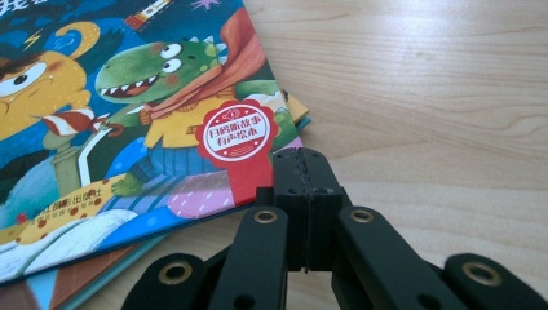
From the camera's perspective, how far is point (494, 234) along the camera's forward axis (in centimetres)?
11.3

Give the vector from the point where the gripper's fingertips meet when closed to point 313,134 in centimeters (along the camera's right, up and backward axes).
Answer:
(1.3, 1.7, -4.1)

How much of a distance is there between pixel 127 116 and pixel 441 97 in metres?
0.165

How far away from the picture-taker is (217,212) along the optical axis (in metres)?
0.094

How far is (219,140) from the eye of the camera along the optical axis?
11.1 centimetres

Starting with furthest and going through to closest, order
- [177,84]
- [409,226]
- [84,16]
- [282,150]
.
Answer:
[84,16] > [177,84] > [409,226] > [282,150]

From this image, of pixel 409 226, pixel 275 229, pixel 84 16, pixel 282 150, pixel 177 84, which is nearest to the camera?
pixel 275 229

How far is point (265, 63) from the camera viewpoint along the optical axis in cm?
14.4

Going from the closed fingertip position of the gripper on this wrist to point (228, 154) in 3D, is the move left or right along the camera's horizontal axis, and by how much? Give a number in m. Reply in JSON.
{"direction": "left", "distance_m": 0.026}

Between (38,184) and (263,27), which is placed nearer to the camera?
(38,184)

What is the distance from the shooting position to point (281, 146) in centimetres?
10.5

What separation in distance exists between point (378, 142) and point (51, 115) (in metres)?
0.175

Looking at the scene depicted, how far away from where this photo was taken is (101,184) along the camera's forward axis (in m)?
0.105

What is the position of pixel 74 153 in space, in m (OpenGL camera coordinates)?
(-0.096, 0.001, -0.135)

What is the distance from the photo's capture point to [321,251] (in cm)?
7.7

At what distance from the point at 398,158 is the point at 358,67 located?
0.215ft

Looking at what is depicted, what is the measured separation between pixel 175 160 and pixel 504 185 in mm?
140

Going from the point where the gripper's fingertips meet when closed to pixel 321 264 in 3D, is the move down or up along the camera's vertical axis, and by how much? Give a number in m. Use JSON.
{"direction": "down", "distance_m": 0.024}

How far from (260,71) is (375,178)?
7.7cm

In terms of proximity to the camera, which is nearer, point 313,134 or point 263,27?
point 313,134

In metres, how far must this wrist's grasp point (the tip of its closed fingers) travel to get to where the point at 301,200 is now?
0.039

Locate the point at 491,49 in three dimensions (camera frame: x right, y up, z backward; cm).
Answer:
(12.6, 6.1, -16.1)

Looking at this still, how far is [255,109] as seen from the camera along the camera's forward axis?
4.77 inches

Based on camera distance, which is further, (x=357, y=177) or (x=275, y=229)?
(x=357, y=177)

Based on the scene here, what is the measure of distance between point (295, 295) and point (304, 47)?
15.0 centimetres

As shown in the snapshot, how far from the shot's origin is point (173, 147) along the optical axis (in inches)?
4.41

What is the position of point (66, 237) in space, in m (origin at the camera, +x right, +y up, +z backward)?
(-0.085, -0.034, -0.114)
